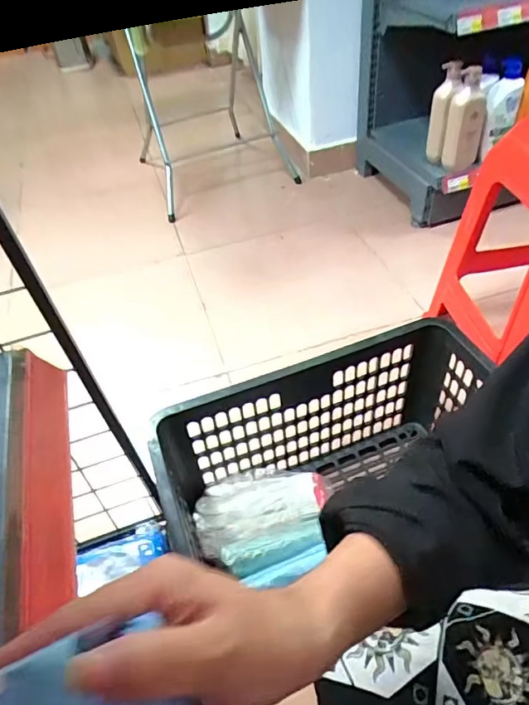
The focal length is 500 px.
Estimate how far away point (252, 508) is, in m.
0.781
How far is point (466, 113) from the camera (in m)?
1.143
